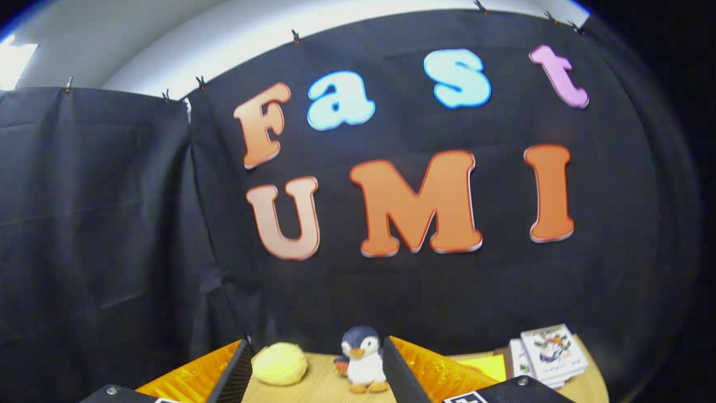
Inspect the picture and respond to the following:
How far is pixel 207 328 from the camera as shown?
2.876 feet

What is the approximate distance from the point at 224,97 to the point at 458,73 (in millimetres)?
1008

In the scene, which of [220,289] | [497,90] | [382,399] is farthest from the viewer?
[220,289]

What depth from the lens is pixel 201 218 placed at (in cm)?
103.8

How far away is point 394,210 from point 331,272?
32.2cm

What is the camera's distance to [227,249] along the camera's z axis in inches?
40.43

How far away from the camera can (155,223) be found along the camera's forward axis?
0.841m

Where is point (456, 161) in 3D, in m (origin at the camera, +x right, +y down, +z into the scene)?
(0.278, -0.135, 0.713)

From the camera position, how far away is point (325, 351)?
34.63 inches

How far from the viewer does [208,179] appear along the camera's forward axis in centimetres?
109.7

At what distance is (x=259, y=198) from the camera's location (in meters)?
0.976

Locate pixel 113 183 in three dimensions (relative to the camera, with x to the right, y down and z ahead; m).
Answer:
(-0.917, -0.122, 0.710)

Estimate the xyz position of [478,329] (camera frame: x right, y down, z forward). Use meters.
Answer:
(0.389, 0.422, 0.674)

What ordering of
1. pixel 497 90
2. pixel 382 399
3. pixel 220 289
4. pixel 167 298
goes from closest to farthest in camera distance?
pixel 382 399, pixel 497 90, pixel 167 298, pixel 220 289

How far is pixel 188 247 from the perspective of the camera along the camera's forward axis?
954mm

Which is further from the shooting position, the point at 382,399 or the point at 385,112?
the point at 385,112

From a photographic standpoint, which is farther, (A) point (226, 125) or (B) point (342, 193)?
(A) point (226, 125)

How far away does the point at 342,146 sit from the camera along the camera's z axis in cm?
84.5

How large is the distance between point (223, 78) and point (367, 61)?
0.752 meters

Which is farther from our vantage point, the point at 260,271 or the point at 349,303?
the point at 260,271

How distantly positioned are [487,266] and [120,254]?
1210 mm

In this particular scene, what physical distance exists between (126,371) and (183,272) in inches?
21.81

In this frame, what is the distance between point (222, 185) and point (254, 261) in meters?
0.416
